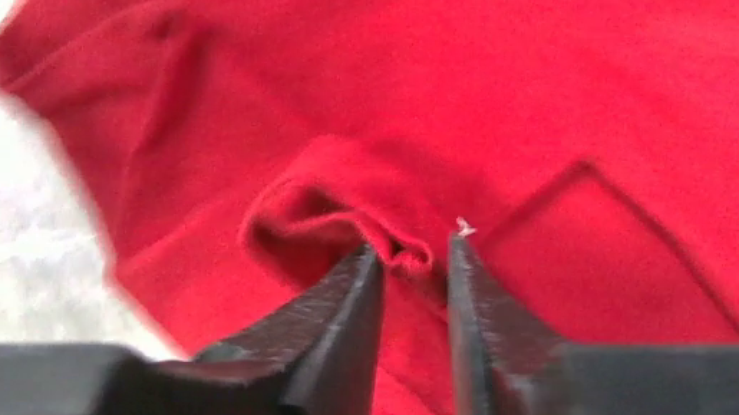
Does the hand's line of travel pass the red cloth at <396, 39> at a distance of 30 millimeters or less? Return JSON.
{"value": true}

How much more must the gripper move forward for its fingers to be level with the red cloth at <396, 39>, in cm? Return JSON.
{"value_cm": 10.5}

